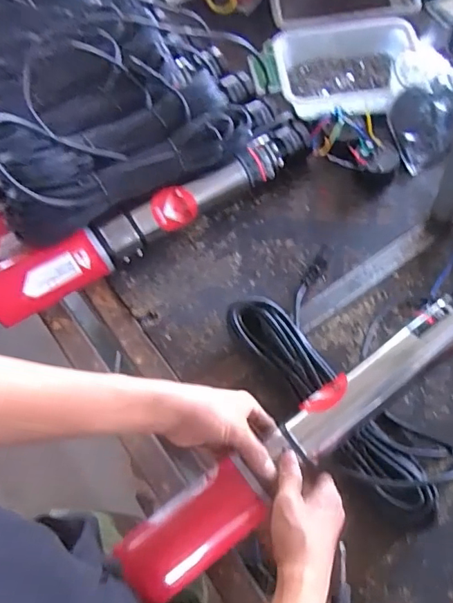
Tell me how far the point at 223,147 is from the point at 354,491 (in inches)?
19.83

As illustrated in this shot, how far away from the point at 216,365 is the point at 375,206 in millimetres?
359

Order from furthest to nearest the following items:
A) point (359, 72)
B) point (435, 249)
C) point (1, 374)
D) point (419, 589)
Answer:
point (359, 72) > point (435, 249) > point (419, 589) > point (1, 374)

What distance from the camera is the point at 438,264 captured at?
0.685m

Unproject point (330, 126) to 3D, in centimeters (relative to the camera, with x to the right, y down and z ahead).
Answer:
(17.6, -28.6, 79.7)

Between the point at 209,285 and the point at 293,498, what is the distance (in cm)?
35.5

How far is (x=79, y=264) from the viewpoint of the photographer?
2.269 ft

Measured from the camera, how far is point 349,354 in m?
0.638

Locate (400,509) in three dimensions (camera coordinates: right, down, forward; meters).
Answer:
(0.191, 0.230, 0.488)

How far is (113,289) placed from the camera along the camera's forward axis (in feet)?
2.416

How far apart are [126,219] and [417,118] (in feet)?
1.653

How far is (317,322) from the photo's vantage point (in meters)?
0.666

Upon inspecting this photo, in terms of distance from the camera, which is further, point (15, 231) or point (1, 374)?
point (15, 231)

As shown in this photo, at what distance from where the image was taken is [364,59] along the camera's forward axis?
88.3cm

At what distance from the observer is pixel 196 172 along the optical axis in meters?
0.731

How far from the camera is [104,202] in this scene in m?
0.692

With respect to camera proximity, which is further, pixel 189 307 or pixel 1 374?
pixel 189 307

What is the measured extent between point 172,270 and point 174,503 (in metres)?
0.344

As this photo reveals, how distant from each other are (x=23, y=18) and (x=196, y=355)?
638mm

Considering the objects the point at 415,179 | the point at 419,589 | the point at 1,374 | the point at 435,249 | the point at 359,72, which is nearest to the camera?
the point at 1,374

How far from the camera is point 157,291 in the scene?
72.0cm

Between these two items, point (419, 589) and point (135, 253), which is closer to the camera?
point (419, 589)

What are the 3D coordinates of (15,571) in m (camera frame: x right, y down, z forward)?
(-0.130, 0.172, 0.317)
